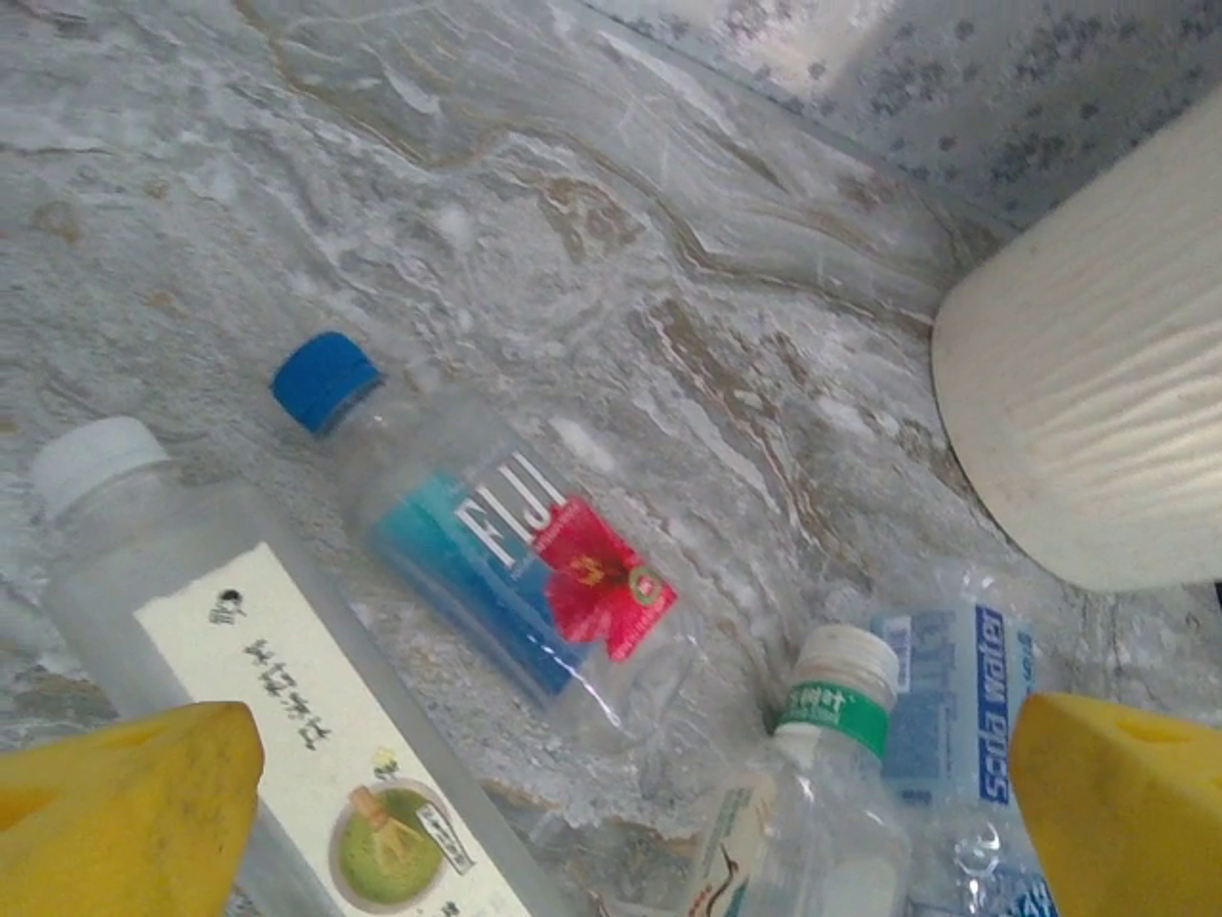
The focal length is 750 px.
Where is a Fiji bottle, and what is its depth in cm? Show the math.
Location: (447, 495)
Opposite edges: (295, 354), (667, 702)
Size in pixels = √((667 − 295)² + (702 − 354)²) = 509 px
Physical size ≈ 16.0 cm
Depth = focal length × physical size / size in pixels = 750 × 16.0 / 509 = 23.6 cm
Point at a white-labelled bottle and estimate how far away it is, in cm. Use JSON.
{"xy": [804, 839], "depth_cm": 24.5}
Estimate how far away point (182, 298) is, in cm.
26.0
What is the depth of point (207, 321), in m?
0.261
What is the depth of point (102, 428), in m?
0.198
